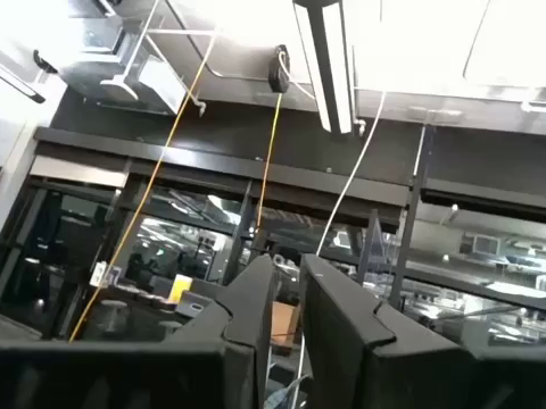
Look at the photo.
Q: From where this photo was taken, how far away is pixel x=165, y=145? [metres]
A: The depth of pixel x=165, y=145 is 3.90 m.
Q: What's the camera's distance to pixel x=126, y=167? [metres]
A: From the lens, pixel x=126, y=167 is about 3.97 m away.
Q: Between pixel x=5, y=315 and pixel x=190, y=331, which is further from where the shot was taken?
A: Between pixel x=190, y=331 and pixel x=5, y=315, the one lying at greater depth is pixel x=5, y=315.
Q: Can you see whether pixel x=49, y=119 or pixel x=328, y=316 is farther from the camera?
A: Of pixel x=49, y=119 and pixel x=328, y=316, the one farther from the camera is pixel x=49, y=119.
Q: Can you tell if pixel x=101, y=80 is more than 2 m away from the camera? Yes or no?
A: yes
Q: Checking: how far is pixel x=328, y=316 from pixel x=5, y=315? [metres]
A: From pixel x=328, y=316 to pixel x=5, y=315 it is 5.08 m.
